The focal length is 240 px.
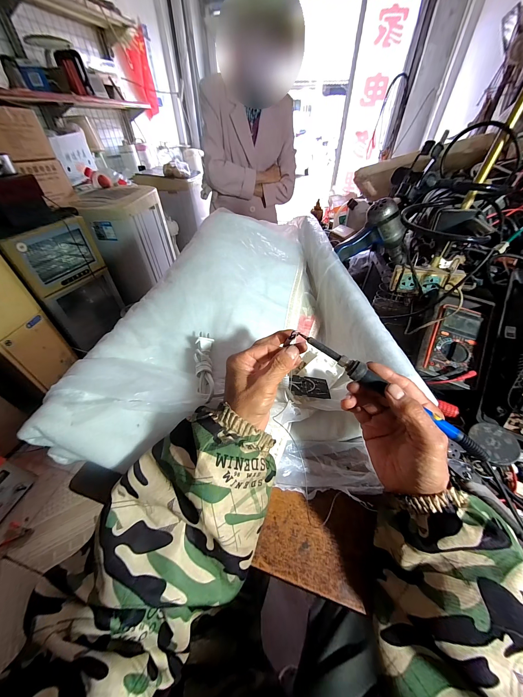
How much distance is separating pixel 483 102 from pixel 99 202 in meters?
2.63

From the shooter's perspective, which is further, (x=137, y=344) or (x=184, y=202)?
(x=184, y=202)

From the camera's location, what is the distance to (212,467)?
22.8 centimetres

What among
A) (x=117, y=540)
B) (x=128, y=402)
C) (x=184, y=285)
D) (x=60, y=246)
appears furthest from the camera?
(x=60, y=246)

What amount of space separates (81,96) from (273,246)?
2.22 meters

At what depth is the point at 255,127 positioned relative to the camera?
0.91 metres

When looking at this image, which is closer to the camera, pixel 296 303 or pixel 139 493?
pixel 139 493

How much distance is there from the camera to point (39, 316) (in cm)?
116.2

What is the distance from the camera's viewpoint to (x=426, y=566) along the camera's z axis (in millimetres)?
223

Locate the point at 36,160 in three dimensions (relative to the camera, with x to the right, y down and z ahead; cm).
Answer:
(-127.2, -106.6, 135.2)

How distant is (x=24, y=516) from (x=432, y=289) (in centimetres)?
159.2

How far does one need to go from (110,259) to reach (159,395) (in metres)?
1.51

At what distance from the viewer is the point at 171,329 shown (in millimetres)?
391

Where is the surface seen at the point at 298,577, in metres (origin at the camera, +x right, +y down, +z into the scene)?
(0.043, 0.262, 0.273)

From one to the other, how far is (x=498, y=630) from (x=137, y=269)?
1.85 m

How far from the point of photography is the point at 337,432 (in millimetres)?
364

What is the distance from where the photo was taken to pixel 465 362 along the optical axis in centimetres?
44.1

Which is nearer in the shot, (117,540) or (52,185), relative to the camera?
(117,540)

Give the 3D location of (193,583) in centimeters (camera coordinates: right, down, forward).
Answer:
(-6.7, 23.2, 23.6)

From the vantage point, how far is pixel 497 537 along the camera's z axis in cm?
20.2

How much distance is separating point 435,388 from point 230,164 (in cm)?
101.3

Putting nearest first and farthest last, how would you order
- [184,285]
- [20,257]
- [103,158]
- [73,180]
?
[184,285], [20,257], [73,180], [103,158]

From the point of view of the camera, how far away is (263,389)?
25.8 centimetres
